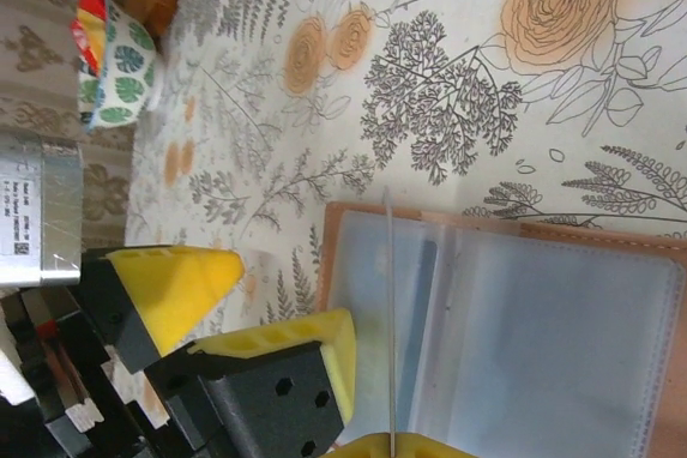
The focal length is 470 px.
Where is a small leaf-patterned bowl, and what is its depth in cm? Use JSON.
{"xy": [126, 88], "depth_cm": 39.8}
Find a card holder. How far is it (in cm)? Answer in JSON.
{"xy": [573, 357], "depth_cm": 12.8}
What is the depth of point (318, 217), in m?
0.23
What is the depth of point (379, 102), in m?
0.20
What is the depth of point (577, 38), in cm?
13.1
